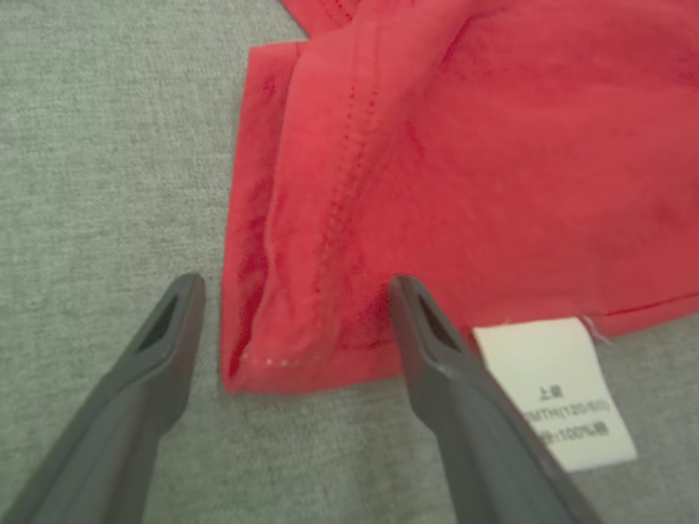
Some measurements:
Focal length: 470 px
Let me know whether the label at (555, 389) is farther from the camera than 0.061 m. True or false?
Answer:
True
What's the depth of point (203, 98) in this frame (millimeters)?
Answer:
124 mm
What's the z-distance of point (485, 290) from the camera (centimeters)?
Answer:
11.9 cm
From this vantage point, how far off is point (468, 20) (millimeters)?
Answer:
150 mm
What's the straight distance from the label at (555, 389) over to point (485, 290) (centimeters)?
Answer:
2.7 cm
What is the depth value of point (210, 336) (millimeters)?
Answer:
97 mm
